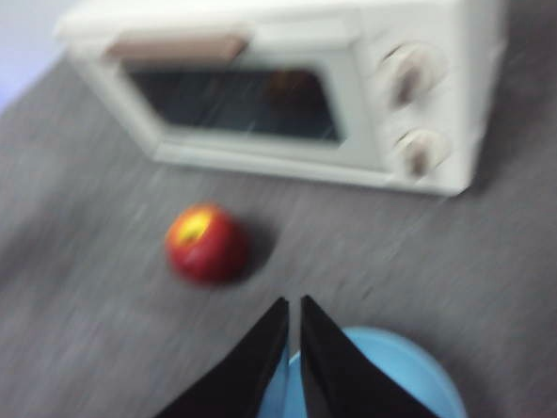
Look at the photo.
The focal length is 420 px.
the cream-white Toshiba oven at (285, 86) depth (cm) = 35
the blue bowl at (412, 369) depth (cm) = 27
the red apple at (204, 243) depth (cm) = 37
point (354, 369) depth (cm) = 8
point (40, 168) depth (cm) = 64
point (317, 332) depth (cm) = 10
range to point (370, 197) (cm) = 42
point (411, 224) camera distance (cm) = 38
